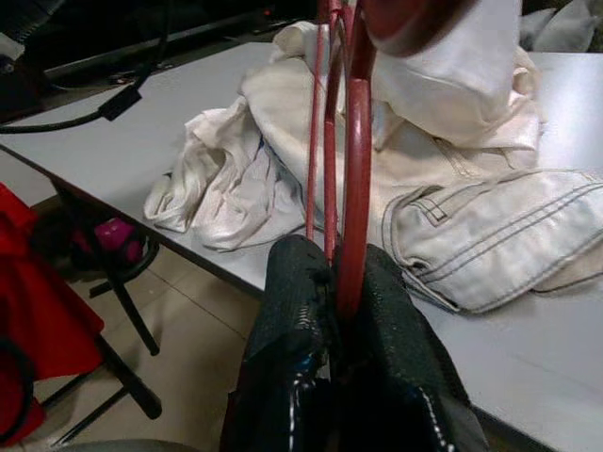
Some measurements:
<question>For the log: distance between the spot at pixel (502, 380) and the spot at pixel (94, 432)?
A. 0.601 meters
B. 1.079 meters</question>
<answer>B. 1.079 meters</answer>
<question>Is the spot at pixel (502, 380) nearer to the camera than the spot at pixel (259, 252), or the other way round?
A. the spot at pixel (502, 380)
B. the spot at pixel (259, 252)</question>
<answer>A. the spot at pixel (502, 380)</answer>
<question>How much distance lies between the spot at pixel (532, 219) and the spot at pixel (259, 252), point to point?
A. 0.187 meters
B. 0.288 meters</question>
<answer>A. 0.187 meters</answer>
